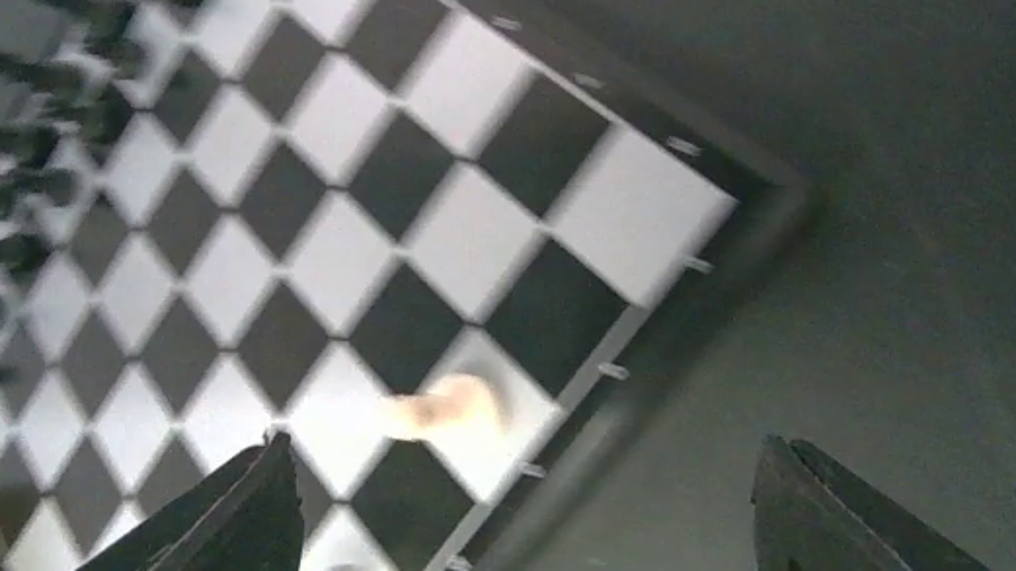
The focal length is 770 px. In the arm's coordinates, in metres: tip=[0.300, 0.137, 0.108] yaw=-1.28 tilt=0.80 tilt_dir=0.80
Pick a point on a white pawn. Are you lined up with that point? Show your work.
White pawn: at (459, 410)
Where the gripper would land, going straight down: (712, 439)
Gap right in the picture ≈ -0.055 m
Gap up in the picture ≈ 0.007 m
Picture right, in the arm's axes = (cos(yaw), sin(yaw)) = (cos(-1.28), sin(-1.28)) = (0.287, -0.958)
Picture up, in the arm's axes = (-sin(yaw), cos(yaw)) = (0.958, 0.287)
Move = gap right * picture right + gap up * picture up = -0.055 * (0.287, -0.958) + 0.007 * (0.958, 0.287) = (-0.009, 0.055) m
New position = tip + move = (0.300, 0.137) + (-0.009, 0.055) = (0.291, 0.192) m
Length of the move = sqrt((-0.009)^2 + 0.055^2) = 0.056 m
Lined up (within 0.02 m)? 0.056 >= 0.02, so no
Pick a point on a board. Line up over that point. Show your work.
Board: at (381, 178)
Where the gripper would land, going straight down: (712, 439)
Gap right in the picture ≈ -0.087 m
Gap up in the picture ≈ 0.072 m
Picture right, in the arm's axes = (cos(yaw), sin(yaw)) = (cos(-1.28), sin(-1.28)) = (0.287, -0.958)
Picture up, in the arm's axes = (-sin(yaw), cos(yaw)) = (0.958, 0.287)
Move = gap right * picture right + gap up * picture up = -0.087 * (0.287, -0.958) + 0.072 * (0.958, 0.287) = (0.044, 0.104) m
New position = tip + move = (0.300, 0.137) + (0.044, 0.104) = (0.344, 0.241) m
Length of the move = sqrt(0.044^2 + 0.104^2) = 0.113 m
Lined up already (within 0.02 m)? 0.113 >= 0.02, so no
